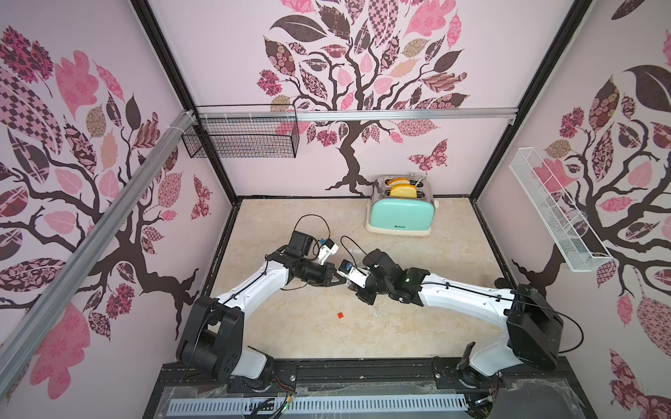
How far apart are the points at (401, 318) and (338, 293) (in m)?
0.23
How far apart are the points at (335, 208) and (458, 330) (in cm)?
69.2
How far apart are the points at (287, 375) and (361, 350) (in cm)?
23.7
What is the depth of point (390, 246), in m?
1.06
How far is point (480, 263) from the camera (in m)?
1.00
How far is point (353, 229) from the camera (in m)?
1.11
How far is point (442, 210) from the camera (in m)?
1.19
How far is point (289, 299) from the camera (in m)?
0.91
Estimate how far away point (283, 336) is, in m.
0.83
